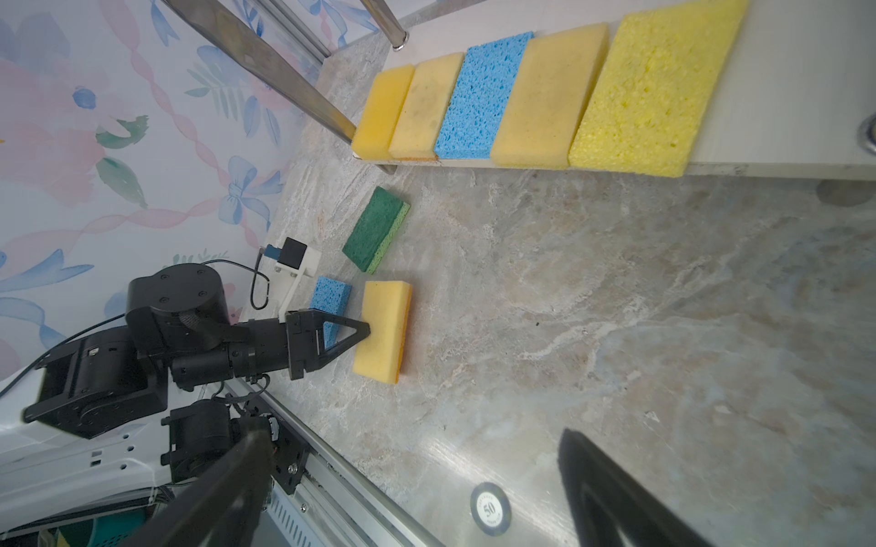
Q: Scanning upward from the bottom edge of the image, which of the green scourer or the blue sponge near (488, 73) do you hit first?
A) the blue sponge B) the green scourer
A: B
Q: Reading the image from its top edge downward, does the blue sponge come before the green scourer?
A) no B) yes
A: B
